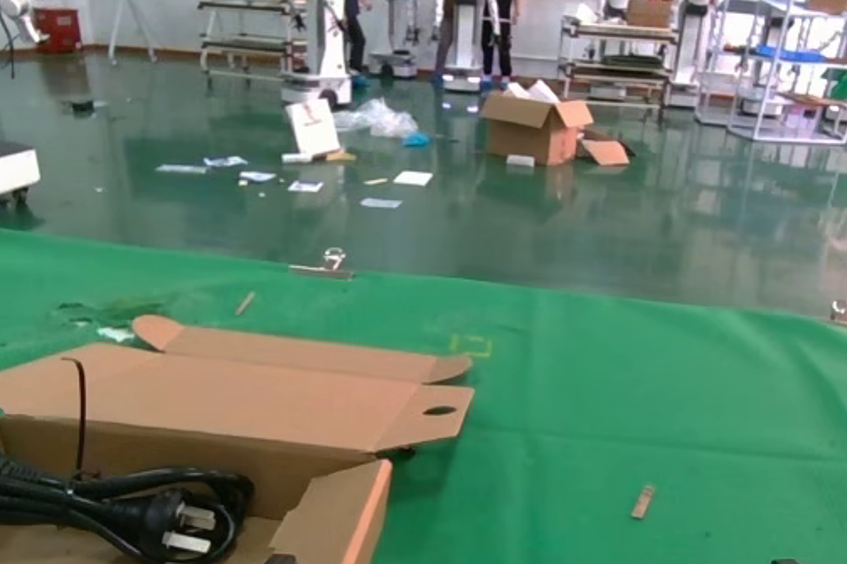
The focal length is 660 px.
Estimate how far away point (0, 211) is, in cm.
267.5
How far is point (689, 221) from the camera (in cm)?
344.0
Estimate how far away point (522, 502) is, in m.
0.438
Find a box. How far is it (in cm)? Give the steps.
Pixel: (536, 128)
Edge pixels: (489, 126), (576, 134)
Size in the image = sqrt((576 - 489)^2 + (134 - 126)^2) = 87 px
Actual size ≈ 54.3 cm
Depth = focal length * actual size / size in the image = 660 * 54.3 / 87 = 411.9 cm
